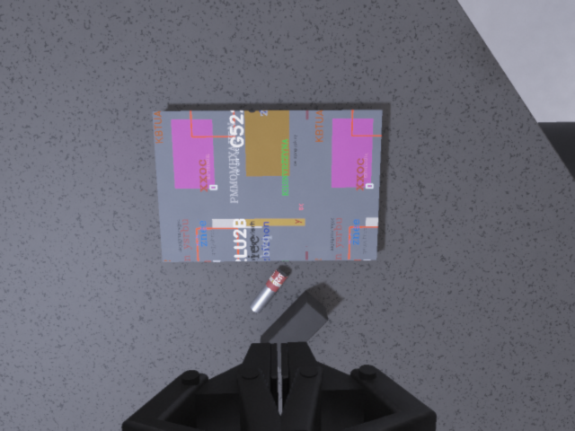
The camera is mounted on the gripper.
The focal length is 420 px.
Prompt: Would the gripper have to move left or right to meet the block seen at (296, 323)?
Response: right

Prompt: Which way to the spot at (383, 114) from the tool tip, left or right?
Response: right

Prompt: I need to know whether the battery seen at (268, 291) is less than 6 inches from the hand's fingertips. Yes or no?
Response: No.

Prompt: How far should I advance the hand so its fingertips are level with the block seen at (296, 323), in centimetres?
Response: 28.2

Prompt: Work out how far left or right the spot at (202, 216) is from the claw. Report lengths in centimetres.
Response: 7.3 left

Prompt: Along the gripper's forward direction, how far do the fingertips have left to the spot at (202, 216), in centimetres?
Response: 29.6

